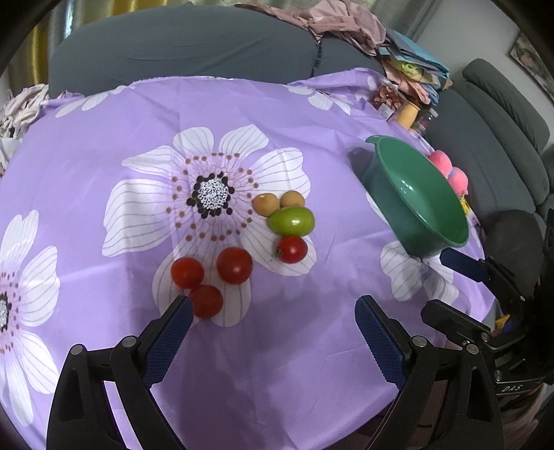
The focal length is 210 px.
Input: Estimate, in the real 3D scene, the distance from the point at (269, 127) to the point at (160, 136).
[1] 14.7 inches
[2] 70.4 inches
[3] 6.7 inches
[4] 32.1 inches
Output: 3
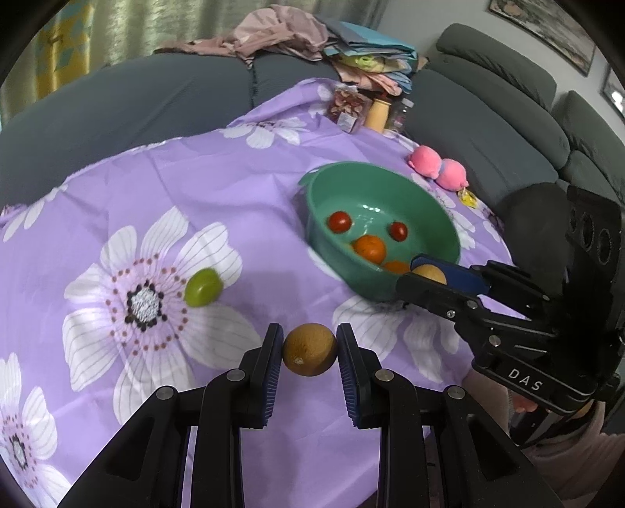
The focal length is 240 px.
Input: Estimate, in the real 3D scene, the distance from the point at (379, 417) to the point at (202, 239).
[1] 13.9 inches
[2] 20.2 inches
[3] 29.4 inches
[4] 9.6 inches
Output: 4
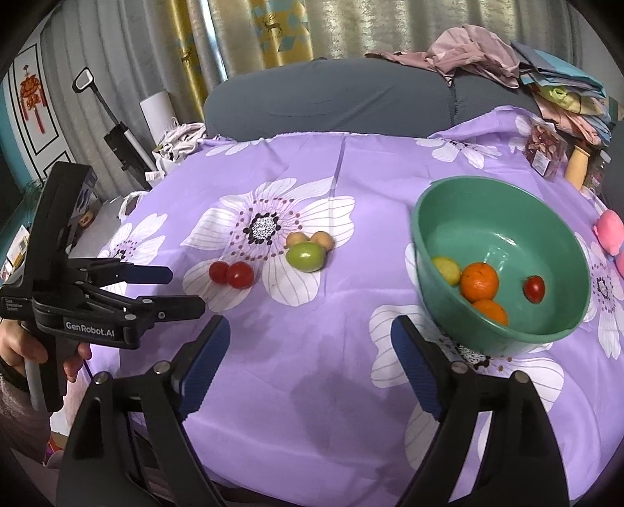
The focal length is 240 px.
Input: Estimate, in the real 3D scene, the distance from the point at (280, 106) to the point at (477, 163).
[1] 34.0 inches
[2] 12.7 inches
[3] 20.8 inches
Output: 3
